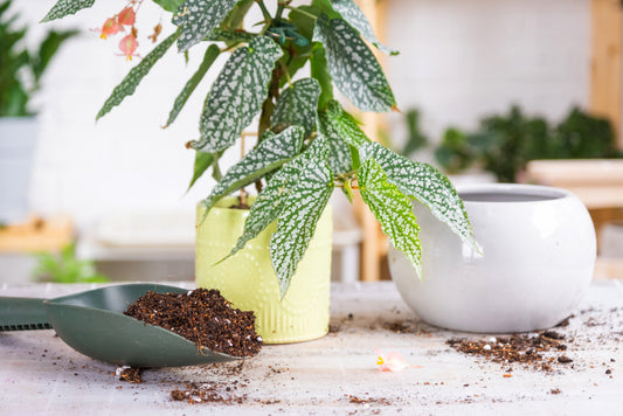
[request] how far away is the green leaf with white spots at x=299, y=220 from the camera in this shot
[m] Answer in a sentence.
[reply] The z-distance from the camera to the green leaf with white spots at x=299, y=220 is 0.95 m.
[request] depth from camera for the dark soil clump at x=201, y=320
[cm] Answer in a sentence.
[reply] From the lens, the dark soil clump at x=201, y=320 is about 95 cm away.
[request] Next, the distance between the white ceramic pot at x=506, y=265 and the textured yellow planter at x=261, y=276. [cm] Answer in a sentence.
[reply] Between the white ceramic pot at x=506, y=265 and the textured yellow planter at x=261, y=276, the distance is 22 cm.
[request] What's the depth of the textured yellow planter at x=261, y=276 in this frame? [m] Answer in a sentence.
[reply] The distance from the camera to the textured yellow planter at x=261, y=276 is 1.05 m.
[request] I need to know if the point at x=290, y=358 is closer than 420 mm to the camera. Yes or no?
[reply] No
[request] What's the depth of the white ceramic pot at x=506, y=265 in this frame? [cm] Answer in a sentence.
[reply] Measured from the camera, the white ceramic pot at x=506, y=265 is 103 cm away.
